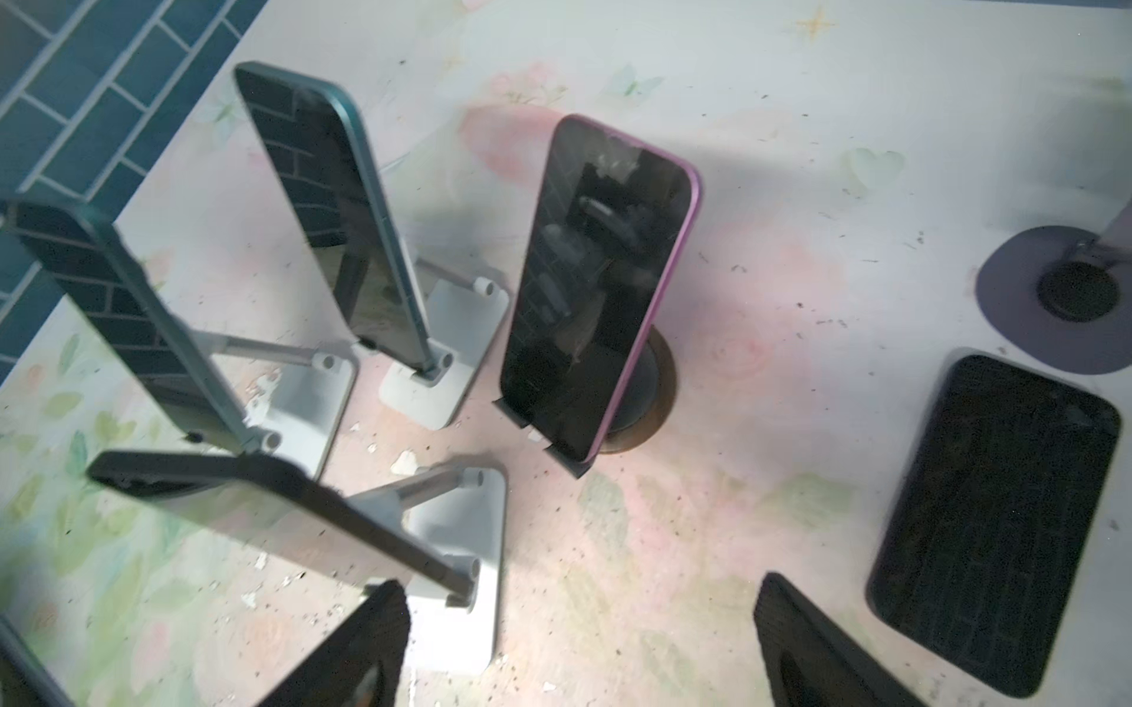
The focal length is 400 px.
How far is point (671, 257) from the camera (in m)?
0.16
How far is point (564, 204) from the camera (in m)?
0.18
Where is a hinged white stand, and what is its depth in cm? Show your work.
Pixel: (466, 310)
Edge pixels: (408, 417), (483, 278)
Apparent size = sqrt((483 - 408)^2 + (417 - 278)^2) = 158 px
Real size: about 11.0 cm
Distance from the camera = focal length * real size / apparent size = 400 * 11.0 / 158 = 27.8 cm
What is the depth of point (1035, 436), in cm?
20.8
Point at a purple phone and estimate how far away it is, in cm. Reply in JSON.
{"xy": [619, 197], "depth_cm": 16.2}
